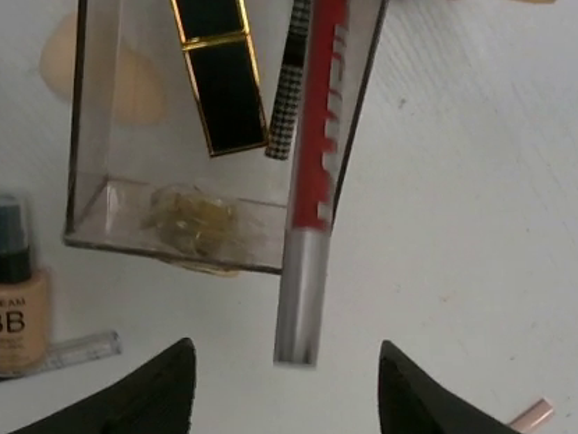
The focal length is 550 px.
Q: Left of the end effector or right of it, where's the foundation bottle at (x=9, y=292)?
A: left
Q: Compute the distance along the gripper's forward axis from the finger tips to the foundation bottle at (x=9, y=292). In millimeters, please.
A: 90
